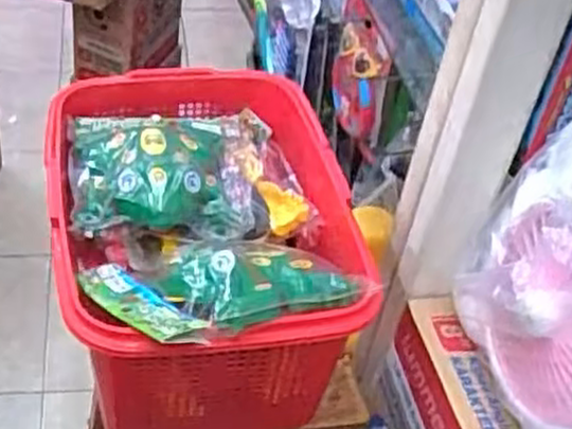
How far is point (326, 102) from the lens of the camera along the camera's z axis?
1421mm

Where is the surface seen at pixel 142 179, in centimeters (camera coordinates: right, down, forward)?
(-13.8, -3.3, 78.2)

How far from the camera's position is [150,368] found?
0.796 meters

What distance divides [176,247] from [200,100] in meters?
0.224

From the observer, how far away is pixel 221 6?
8.448 feet

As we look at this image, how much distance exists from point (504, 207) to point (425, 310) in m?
0.153

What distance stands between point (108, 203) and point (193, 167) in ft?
0.302

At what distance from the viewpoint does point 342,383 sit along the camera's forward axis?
0.924 metres

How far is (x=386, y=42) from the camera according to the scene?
1212 mm

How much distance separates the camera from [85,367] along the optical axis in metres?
1.579

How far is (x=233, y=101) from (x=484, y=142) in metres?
0.305

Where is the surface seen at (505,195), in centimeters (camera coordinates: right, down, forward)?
(19.4, -1.6, 76.1)

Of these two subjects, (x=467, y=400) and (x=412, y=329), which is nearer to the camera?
(x=467, y=400)

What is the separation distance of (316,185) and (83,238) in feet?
0.982

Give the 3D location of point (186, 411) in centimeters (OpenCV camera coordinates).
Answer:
(-10.1, 19.9, 81.9)

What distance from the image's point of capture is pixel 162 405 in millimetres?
813

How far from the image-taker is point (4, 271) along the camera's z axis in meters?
1.810

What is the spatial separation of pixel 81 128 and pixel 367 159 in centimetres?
55.6

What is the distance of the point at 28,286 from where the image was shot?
1783mm
